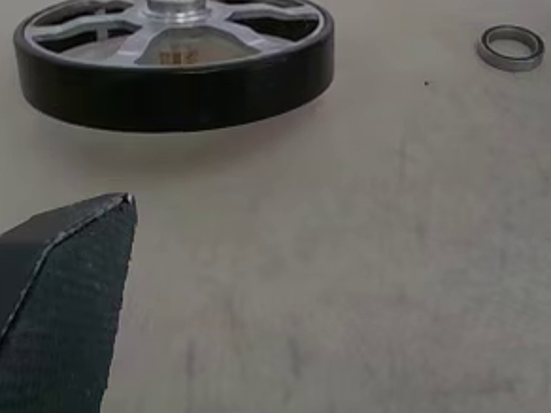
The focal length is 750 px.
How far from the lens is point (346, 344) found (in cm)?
15.3

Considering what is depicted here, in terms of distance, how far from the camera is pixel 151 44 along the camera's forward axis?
0.19 meters

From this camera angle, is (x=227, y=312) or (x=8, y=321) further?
(x=227, y=312)

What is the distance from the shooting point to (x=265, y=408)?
143 millimetres

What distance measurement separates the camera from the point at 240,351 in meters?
0.15

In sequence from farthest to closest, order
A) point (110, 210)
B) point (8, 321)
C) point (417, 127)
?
point (417, 127) → point (110, 210) → point (8, 321)

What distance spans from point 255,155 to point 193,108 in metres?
0.02

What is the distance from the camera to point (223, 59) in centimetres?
19.2

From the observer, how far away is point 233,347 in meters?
0.15

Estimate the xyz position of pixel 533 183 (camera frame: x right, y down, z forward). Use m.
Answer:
(0.064, -0.006, 0.183)

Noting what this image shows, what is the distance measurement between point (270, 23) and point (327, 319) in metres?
0.09

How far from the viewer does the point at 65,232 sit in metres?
0.08

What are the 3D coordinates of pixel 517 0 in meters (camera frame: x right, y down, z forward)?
(0.082, -0.070, 0.245)

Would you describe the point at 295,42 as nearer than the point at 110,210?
No

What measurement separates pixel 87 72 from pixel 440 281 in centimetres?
9.3

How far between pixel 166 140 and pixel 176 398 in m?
0.07

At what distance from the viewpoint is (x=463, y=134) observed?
19.7 centimetres
